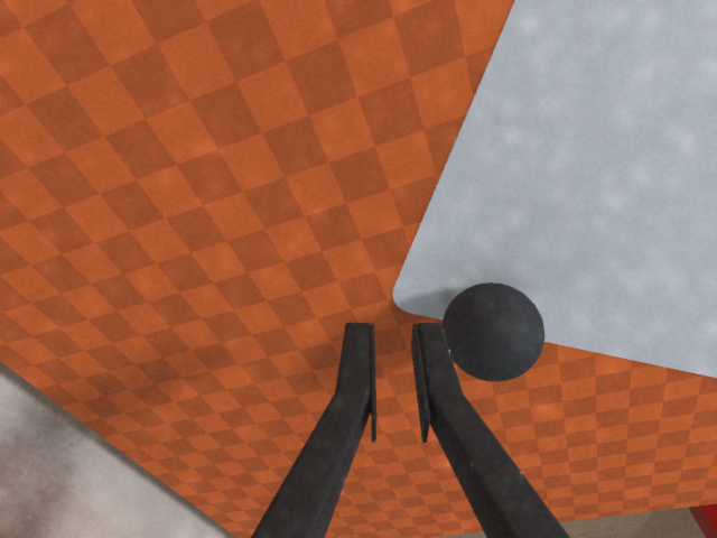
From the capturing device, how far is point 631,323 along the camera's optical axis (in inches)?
8.12

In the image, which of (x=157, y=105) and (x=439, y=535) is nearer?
(x=157, y=105)

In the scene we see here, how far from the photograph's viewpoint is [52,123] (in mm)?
150

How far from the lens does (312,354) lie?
0.740 ft

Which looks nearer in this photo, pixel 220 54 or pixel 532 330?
pixel 220 54

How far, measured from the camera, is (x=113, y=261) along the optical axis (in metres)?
0.19

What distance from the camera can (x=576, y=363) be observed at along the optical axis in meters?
0.23

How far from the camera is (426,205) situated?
0.17m

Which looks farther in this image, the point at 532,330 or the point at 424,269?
the point at 424,269

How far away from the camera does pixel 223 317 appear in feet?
0.69

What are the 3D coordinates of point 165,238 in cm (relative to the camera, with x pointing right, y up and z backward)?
(-8.5, 1.3, -18.0)

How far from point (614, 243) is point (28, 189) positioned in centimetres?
24.5

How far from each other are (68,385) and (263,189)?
187mm

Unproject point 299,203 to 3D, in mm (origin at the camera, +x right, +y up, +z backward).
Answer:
(-24, 27, -169)

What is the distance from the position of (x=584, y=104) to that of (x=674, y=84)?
0.03 metres

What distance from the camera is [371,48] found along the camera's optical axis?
134mm

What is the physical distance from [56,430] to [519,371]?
11.97 inches
